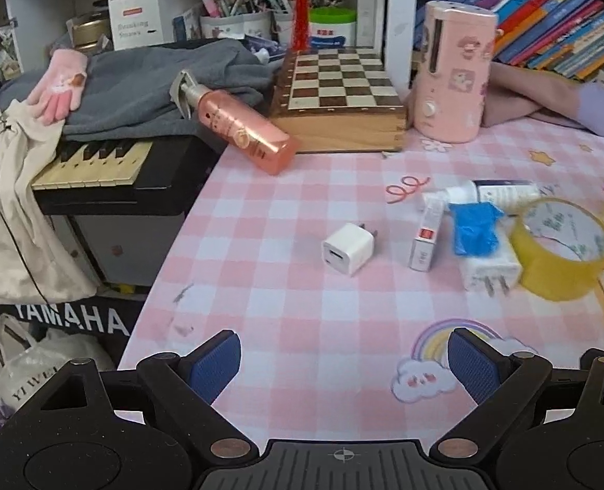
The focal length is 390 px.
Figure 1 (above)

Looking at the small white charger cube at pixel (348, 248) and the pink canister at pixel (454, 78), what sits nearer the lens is the small white charger cube.
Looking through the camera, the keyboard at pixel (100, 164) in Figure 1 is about 40.7cm away.
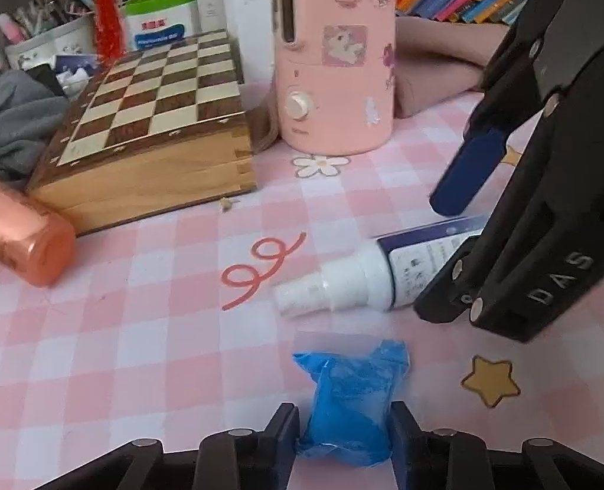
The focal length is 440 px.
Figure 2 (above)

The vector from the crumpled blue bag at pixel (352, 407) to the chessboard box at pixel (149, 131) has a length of 21.0cm.
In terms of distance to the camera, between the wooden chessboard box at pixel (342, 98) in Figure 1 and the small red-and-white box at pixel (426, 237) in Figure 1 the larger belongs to the wooden chessboard box.
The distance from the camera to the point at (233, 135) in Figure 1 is 37.1cm.
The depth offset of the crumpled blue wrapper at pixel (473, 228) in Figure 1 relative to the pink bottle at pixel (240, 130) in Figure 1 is -11.6cm.
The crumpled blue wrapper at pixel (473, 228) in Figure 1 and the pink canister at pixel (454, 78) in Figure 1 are 21.6cm apart.
